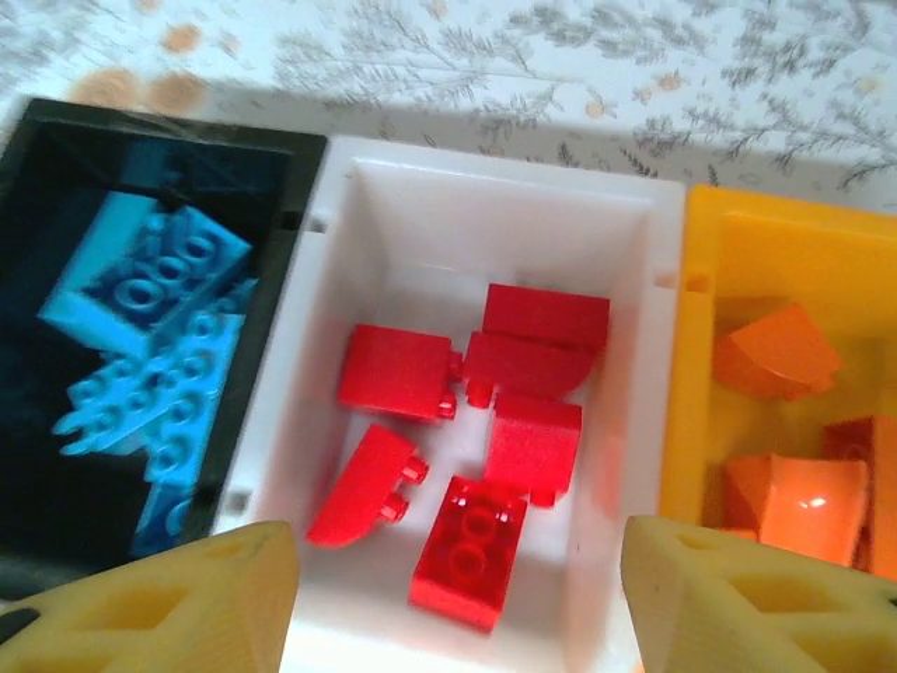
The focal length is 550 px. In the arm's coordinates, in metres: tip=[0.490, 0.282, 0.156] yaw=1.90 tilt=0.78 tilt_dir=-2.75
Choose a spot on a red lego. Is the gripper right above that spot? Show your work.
Red lego: pixel (463, 574)
Spot straight below the gripper: (475, 536)
Gap right in the picture ~ -0.004 m
Gap up in the picture ~ -0.012 m
Picture right, in the arm's axes = (cos(yaw), sin(yaw)) = (cos(1.90), sin(1.90)) = (-0.323, 0.946)
Picture up, in the arm's axes = (-sin(yaw), cos(yaw)) = (-0.946, -0.323)
Move = gap right * picture right + gap up * picture up = -0.004 * (-0.323, 0.946) + (-0.012) * (-0.946, -0.323) = (0.013, 0.000) m
New position = tip + move = (0.490, 0.282) + (0.013, 0.000) = (0.503, 0.282) m
Distance to move = sqrt(0.013**2 + 0.000**2) = 0.013 m
Lined up (within 0.02 m)? 0.013 < 0.02, so yes
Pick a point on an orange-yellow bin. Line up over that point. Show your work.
Orange-yellow bin: pixel (761, 253)
Spot straight below the gripper: (475, 536)
Gap right in the picture ~ 0.101 m
Gap up in the picture ~ 0.089 m
Picture right, in the arm's axes = (cos(yaw), sin(yaw)) = (cos(1.90), sin(1.90)) = (-0.323, 0.946)
Picture up, in the arm's axes = (-sin(yaw), cos(yaw)) = (-0.946, -0.323)
Move = gap right * picture right + gap up * picture up = 0.101 * (-0.323, 0.946) + 0.089 * (-0.946, -0.323) = (-0.117, 0.067) m
New position = tip + move = (0.490, 0.282) + (-0.117, 0.067) = (0.373, 0.349) m
Distance to move = sqrt((-0.117)**2 + 0.067**2) = 0.135 m
Lined up already (within 0.02 m)? 0.135 >= 0.02, so no
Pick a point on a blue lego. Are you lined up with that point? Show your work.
Blue lego: pixel (129, 309)
Spot straight below the gripper: (475, 536)
Gap right in the picture ~ -0.127 m
Gap up in the picture ~ 0.081 m
Picture right, in the arm's axes = (cos(yaw), sin(yaw)) = (cos(1.90), sin(1.90)) = (-0.323, 0.946)
Picture up, in the arm's axes = (-sin(yaw), cos(yaw)) = (-0.946, -0.323)
Move = gap right * picture right + gap up * picture up = -0.127 * (-0.323, 0.946) + 0.081 * (-0.946, -0.323) = (-0.036, -0.146) m
New position = tip + move = (0.490, 0.282) + (-0.036, -0.146) = (0.454, 0.136) m
Distance to move = sqrt((-0.036)**2 + (-0.146)**2) = 0.150 m
Lined up (within 0.02 m)? 0.150 >= 0.02, so no
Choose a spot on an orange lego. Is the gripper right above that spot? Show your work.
Orange lego: pixel (779, 356)
Spot straight below the gripper: (475, 536)
Gap right in the picture ~ 0.115 m
Gap up in the picture ~ 0.060 m
Picture right, in the arm's axes = (cos(yaw), sin(yaw)) = (cos(1.90), sin(1.90)) = (-0.323, 0.946)
Picture up, in the arm's axes = (-sin(yaw), cos(yaw)) = (-0.946, -0.323)
Move = gap right * picture right + gap up * picture up = 0.115 * (-0.323, 0.946) + 0.060 * (-0.946, -0.323) = (-0.094, 0.089) m
New position = tip + move = (0.490, 0.282) + (-0.094, 0.089) = (0.396, 0.371) m
Distance to move = sqrt((-0.094)**2 + 0.089**2) = 0.129 m
Lined up (within 0.02 m)? 0.129 >= 0.02, so no
